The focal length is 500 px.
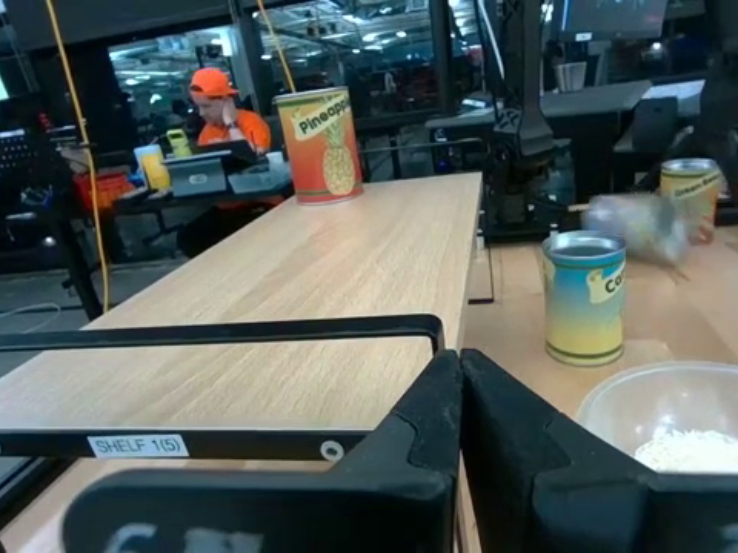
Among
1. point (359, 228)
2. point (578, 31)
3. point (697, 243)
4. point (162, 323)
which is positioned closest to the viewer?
point (162, 323)

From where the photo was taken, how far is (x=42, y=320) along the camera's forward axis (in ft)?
9.838

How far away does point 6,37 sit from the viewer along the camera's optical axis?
3.293 metres

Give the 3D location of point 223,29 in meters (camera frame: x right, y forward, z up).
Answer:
(-0.945, 3.350, 1.621)

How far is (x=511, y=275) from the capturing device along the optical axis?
0.622 meters

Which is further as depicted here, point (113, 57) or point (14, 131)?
point (113, 57)

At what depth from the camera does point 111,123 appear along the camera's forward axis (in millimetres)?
3539

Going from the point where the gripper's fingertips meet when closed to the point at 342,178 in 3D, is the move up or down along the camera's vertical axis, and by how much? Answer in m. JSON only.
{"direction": "up", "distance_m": 0.111}

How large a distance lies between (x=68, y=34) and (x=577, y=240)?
382.2 cm

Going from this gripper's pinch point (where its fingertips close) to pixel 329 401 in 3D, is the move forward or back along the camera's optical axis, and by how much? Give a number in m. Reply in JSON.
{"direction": "forward", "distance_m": 0.056}

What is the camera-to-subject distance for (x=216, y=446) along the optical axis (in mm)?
161

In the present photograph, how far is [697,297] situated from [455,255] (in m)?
0.352

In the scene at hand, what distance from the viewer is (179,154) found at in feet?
6.911

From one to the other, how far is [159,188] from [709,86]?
208.4 centimetres

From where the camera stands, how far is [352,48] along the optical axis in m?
3.349

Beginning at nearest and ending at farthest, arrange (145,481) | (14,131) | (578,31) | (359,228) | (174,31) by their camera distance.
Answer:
(145,481), (359,228), (578,31), (14,131), (174,31)

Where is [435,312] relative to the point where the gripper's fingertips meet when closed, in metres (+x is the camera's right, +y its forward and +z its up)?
(0.011, 0.110, 0.004)

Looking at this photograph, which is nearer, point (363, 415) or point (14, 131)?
point (363, 415)

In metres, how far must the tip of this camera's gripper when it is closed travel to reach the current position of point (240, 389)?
0.099

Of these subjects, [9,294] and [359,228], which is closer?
[359,228]

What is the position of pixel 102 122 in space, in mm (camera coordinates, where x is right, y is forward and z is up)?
(-1808, 3534, 1053)

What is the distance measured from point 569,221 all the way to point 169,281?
0.594 metres

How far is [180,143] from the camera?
2.147 meters

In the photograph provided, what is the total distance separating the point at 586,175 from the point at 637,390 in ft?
2.891

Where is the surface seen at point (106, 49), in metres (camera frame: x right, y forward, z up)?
(-1.716, 3.412, 1.494)

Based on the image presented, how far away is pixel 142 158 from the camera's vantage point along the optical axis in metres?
2.126

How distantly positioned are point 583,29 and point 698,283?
644 millimetres
